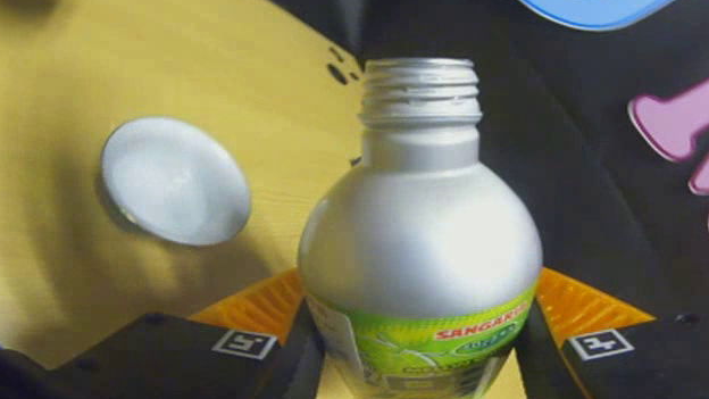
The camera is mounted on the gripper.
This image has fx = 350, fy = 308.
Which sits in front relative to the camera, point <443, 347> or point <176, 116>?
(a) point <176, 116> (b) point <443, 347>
b
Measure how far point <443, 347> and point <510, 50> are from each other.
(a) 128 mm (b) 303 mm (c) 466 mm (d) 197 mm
c
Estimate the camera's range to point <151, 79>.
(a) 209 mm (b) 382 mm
a
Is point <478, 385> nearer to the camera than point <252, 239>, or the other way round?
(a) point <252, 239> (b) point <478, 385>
b
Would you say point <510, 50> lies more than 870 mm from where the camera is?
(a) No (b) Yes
a
